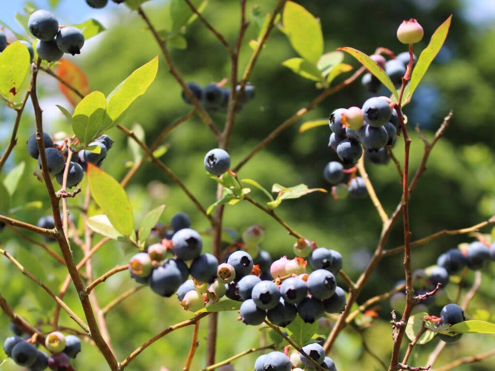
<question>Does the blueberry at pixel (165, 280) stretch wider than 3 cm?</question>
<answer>no</answer>
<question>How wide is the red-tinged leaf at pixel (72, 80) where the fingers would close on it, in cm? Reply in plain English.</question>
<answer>About 1.8 cm, judging by the image.</answer>
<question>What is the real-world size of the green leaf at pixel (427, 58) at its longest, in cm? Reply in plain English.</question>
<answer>About 4.2 cm.</answer>
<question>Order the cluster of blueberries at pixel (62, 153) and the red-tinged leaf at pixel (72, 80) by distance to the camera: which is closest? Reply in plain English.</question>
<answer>The cluster of blueberries.</answer>
